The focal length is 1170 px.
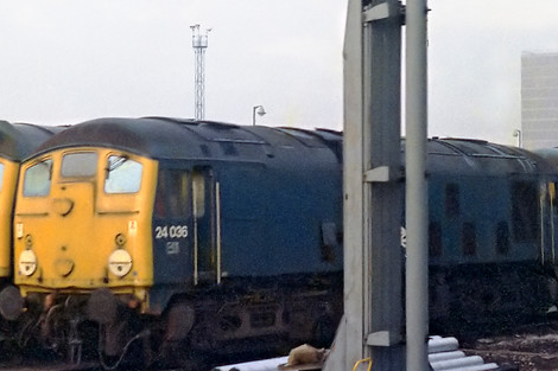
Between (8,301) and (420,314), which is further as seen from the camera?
(8,301)

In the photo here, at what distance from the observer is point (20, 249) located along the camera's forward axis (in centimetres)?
1559

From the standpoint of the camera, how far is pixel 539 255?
21593mm

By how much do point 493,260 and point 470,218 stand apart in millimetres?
1075

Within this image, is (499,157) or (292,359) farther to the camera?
(499,157)

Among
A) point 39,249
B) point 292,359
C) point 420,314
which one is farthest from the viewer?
point 39,249

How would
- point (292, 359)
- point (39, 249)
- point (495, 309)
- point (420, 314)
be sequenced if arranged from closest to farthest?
point (420, 314) → point (292, 359) → point (39, 249) → point (495, 309)

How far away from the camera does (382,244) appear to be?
10879mm

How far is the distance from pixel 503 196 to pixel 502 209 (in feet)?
0.80

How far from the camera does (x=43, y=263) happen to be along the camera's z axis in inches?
599

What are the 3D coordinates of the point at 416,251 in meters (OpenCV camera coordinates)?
(1.23, 0.60, 10.54)

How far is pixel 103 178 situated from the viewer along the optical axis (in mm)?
14866

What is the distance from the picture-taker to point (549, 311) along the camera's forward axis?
84.4 feet

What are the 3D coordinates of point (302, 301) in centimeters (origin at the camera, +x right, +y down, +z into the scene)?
(33, 168, 1686)

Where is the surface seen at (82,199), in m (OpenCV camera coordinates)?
(-2.53, 0.18, 14.93)

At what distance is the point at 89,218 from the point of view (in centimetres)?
1484

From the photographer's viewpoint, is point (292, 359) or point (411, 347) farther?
point (292, 359)

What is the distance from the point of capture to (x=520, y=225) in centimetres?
2113

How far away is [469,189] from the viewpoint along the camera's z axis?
65.0 feet

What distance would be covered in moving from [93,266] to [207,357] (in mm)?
2305

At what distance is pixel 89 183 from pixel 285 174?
9.80 ft

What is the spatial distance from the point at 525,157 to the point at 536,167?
28 centimetres

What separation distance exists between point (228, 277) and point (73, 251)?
2090 millimetres
